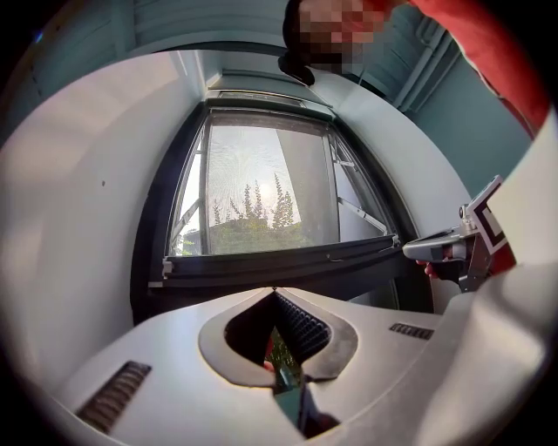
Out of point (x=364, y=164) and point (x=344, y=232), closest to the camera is point (x=364, y=164).
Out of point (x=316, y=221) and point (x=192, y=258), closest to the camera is point (x=192, y=258).
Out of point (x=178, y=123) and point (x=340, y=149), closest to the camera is point (x=178, y=123).
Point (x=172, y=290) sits 184mm from the camera.
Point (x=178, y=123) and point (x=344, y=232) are 846mm apart.
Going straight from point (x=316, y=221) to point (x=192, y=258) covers 619mm.
